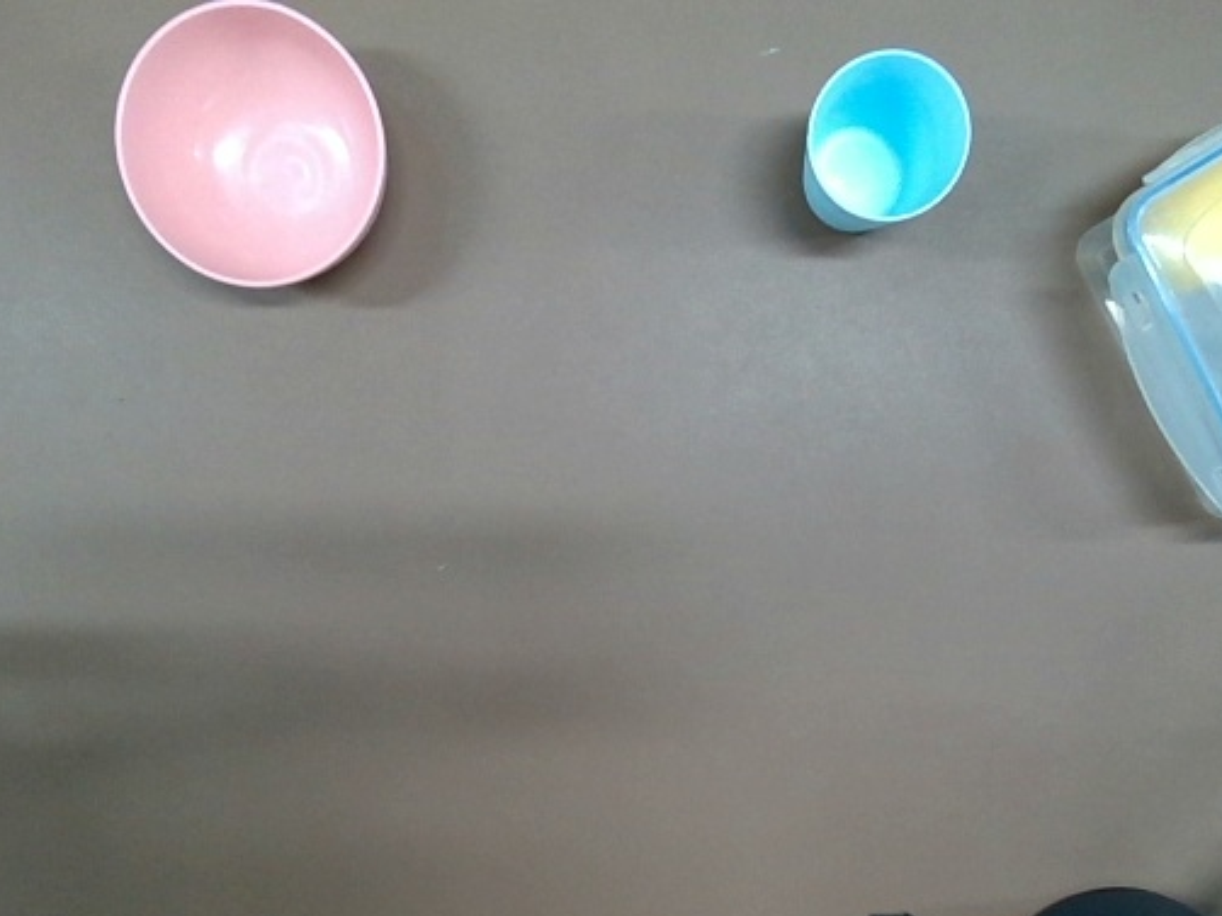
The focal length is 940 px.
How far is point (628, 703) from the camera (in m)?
0.570
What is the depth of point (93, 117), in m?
0.512
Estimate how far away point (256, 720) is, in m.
0.573
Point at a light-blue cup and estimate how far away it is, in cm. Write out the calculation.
Location: (885, 159)
Opposite edges: (887, 49), (887, 224)
Span in the image = 224 − 49 = 175 px
Actual span ≈ 9.1 cm
Distance from the camera = focal length × actual span / span in the image = 940 × 9.1 / 175 = 48.9 cm
